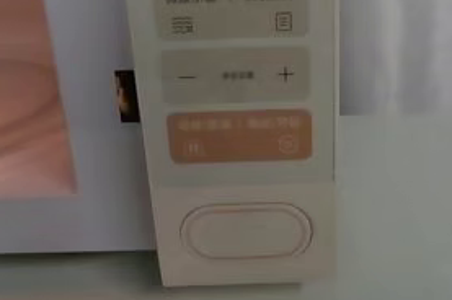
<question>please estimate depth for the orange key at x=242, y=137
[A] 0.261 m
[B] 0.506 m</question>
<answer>A</answer>
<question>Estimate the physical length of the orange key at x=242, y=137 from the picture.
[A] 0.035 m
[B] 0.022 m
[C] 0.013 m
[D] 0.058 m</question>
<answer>D</answer>
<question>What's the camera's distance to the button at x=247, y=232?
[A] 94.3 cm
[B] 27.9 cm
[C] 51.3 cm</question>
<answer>B</answer>
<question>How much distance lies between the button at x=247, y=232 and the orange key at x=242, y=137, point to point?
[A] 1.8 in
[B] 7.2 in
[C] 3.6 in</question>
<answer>A</answer>
